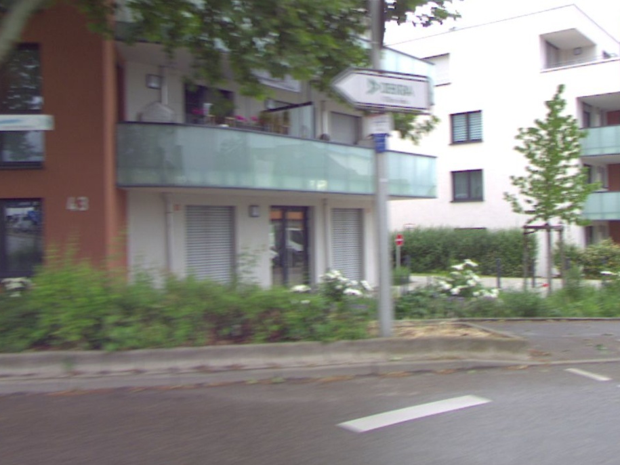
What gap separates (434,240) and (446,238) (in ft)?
2.12

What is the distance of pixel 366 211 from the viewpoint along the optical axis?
2215 centimetres

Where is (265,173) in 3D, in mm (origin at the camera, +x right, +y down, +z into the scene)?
(-1017, -1299, 15367)

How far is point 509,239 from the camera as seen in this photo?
30.6 metres

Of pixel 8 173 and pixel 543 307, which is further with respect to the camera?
pixel 8 173

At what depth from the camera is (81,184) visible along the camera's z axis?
1246cm

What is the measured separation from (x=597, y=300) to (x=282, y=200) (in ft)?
30.8

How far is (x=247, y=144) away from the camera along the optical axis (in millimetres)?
14920

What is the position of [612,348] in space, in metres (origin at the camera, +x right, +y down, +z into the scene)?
(3.53, 1.31, 8.17)

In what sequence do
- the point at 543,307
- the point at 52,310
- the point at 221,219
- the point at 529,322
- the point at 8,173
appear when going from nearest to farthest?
the point at 52,310 → the point at 529,322 → the point at 543,307 → the point at 8,173 → the point at 221,219

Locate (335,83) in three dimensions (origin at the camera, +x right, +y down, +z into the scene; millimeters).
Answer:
(254, -1491, 7030)

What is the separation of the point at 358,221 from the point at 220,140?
860 centimetres

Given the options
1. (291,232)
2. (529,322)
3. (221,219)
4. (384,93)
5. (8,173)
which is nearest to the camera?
(384,93)

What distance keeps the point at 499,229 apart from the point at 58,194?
25500mm

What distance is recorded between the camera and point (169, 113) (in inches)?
545

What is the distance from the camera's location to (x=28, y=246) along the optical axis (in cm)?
1555

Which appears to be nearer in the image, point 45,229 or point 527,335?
point 527,335

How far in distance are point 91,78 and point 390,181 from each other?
9602 millimetres

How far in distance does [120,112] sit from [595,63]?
23941mm

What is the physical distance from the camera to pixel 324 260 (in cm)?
2034

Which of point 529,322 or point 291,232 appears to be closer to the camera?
point 529,322

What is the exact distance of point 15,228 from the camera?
50.0 ft

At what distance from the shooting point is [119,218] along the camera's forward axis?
13727mm
